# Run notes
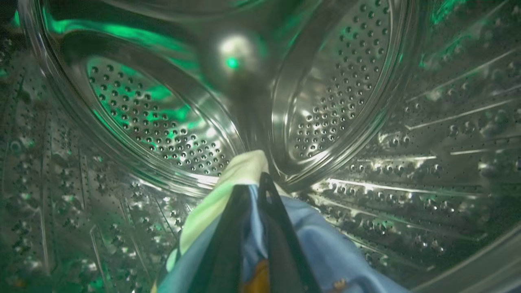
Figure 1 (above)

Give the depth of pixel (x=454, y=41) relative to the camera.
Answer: 8.8 inches
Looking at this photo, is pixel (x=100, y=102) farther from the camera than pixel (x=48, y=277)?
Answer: Yes
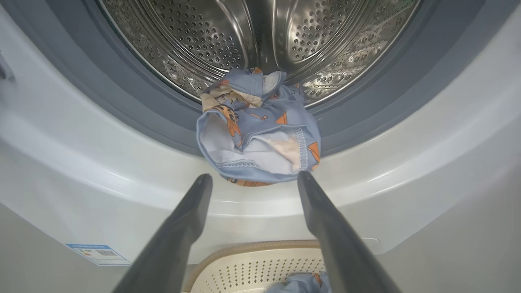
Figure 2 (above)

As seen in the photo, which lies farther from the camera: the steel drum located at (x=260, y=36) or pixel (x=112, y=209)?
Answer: The steel drum located at (x=260, y=36)
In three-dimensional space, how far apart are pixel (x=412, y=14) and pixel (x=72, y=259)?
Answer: 26.1 inches
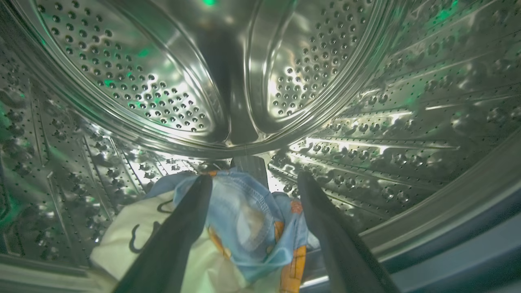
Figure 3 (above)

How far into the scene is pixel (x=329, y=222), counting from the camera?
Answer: 2.8 inches
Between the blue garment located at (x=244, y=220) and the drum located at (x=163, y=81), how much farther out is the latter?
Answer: 6.5 inches
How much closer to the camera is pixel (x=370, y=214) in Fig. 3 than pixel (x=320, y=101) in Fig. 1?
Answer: 3.9 inches
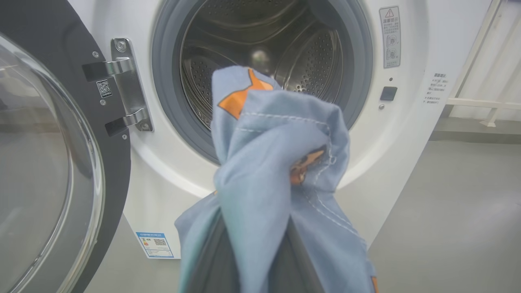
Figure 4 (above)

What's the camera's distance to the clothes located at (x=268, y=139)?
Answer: 2.8 inches
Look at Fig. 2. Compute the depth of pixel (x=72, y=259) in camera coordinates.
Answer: 14.9 inches
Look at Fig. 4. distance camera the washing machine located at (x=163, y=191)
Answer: 15.5 inches
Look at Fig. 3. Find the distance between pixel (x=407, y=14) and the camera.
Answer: 10.1 inches
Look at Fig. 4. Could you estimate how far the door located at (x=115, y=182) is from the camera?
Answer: 11.2 inches
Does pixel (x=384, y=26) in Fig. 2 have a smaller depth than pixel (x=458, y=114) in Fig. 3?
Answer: No
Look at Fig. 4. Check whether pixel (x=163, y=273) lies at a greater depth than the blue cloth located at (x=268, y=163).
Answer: Yes
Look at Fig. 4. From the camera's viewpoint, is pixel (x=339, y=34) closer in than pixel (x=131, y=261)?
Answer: Yes
